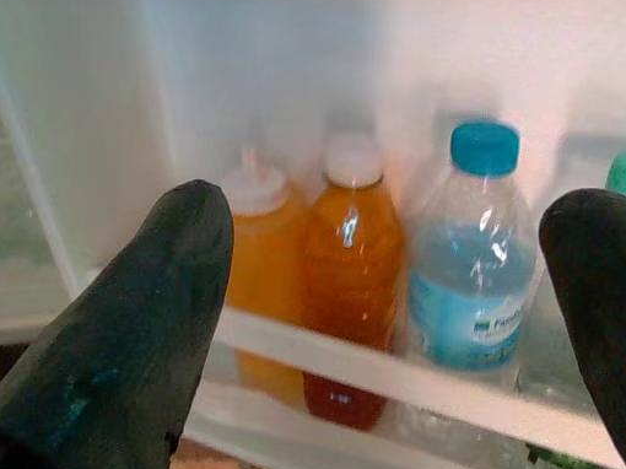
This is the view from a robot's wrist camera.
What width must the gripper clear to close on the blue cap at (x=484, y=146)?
28 mm

